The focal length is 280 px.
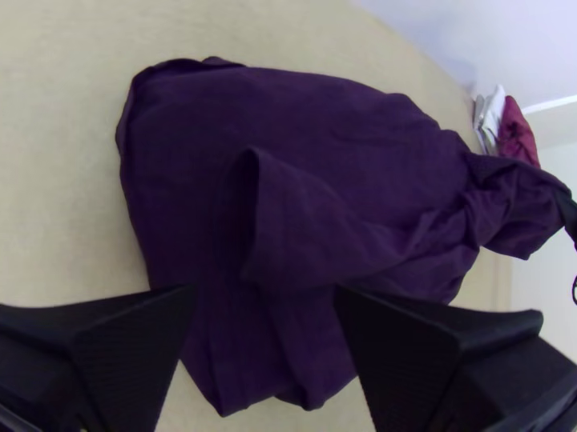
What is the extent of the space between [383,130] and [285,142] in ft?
0.383

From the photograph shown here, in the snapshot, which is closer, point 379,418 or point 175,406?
point 379,418

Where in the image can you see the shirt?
(349, 120)

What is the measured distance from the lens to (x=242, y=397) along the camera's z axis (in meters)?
0.149

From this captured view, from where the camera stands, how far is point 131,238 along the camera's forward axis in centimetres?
13.3

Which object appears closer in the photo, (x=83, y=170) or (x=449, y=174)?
(x=83, y=170)

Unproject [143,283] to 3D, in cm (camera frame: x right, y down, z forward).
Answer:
(-8.0, 3.7, 13.4)

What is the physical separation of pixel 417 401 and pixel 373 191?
0.196 meters

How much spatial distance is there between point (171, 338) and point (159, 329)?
0.038 feet

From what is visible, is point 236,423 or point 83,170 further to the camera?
point 236,423

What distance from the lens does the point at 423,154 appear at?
287mm

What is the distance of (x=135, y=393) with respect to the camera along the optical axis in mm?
57

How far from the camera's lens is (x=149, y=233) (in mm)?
136

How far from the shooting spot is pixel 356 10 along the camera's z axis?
0.958 feet

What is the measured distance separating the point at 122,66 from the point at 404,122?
0.881ft

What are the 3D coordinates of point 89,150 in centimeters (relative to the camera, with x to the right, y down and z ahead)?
(-11.1, -3.8, 12.3)

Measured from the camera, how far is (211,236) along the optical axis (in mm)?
150

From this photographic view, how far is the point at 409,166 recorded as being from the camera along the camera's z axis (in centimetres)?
26.8
